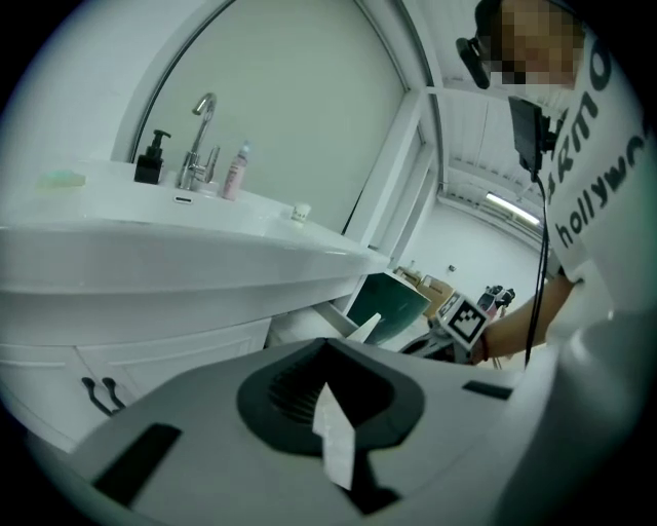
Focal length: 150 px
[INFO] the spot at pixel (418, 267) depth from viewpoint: 352.8 cm.
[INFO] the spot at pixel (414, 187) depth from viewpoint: 193.5 cm.
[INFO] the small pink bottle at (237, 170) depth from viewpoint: 38.6 cm.
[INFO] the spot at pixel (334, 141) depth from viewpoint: 87.5 cm.
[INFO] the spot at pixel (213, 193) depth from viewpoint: 40.4 cm.
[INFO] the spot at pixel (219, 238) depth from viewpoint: 10.4 cm.
